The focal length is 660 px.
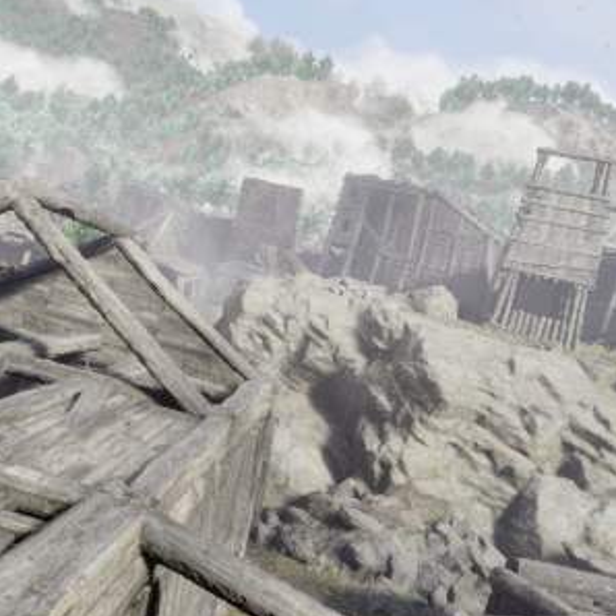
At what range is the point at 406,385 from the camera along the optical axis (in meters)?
22.8

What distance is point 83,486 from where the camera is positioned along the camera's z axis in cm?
672

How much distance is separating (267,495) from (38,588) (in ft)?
50.6

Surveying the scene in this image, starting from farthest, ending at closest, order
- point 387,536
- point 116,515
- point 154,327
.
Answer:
1. point 387,536
2. point 154,327
3. point 116,515

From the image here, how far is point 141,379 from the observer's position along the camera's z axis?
42.7 ft

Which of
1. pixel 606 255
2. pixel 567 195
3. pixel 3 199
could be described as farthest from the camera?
pixel 606 255

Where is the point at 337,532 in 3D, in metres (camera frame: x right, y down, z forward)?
(0.71, 6.17, 18.80)

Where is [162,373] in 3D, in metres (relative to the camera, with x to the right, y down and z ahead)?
(-2.54, 1.11, 11.18)

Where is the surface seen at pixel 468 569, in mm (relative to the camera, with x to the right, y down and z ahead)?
(4137, 6945, 18631)

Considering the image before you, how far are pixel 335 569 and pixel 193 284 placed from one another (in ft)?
96.7

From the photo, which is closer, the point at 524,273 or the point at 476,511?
the point at 476,511

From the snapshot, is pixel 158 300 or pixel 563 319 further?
pixel 563 319

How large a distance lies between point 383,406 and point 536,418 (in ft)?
15.6

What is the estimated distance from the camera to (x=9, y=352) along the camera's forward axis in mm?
11773

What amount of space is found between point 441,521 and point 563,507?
3530mm

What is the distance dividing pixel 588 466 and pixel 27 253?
30.6m

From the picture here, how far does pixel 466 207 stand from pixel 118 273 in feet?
144

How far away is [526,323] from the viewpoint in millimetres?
30401

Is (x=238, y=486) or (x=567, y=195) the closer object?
(x=238, y=486)

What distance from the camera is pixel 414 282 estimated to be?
171ft

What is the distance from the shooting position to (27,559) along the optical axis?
5183 millimetres

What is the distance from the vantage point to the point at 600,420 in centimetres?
2277

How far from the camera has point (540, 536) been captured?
20028mm
